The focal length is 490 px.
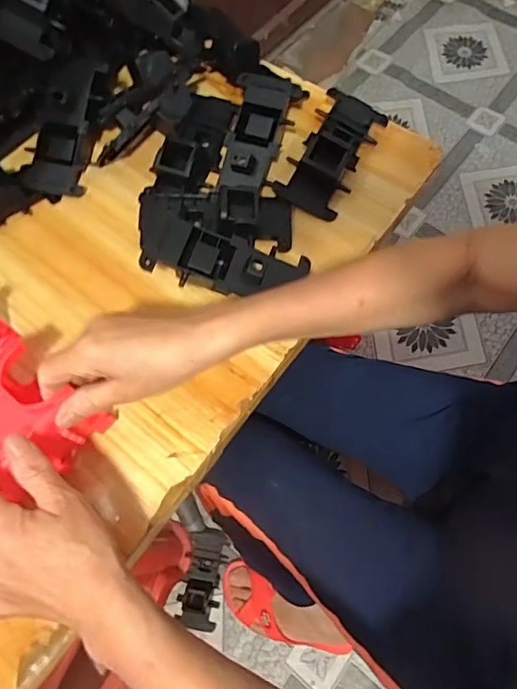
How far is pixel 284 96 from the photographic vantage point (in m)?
0.501

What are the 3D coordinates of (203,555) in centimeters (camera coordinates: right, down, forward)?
(-8.6, 36.0, 88.4)

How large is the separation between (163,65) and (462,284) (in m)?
0.418

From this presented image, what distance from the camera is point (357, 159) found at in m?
0.502

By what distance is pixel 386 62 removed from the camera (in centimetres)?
130.7

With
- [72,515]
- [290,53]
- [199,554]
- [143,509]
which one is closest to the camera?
[72,515]

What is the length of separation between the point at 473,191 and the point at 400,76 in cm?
42.1

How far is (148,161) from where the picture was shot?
1.810ft

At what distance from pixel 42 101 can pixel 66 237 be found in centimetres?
15.5

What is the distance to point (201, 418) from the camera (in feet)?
1.427

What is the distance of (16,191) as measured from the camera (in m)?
0.522

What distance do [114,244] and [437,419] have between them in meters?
0.386

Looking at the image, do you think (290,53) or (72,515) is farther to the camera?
(290,53)

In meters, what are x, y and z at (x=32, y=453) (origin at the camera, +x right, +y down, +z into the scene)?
(-0.149, 0.072, 0.353)

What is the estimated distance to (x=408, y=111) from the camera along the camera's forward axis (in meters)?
1.235

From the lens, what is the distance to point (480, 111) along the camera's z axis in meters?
1.210

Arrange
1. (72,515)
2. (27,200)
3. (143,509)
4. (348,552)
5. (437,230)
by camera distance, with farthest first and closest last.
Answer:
(437,230)
(27,200)
(348,552)
(143,509)
(72,515)

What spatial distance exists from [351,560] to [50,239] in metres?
0.441

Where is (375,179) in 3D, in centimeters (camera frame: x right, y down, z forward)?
(12.9, -18.0, 50.8)

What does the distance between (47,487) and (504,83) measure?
148.6 cm

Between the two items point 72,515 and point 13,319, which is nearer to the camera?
point 72,515

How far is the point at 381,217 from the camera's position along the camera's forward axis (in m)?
0.491
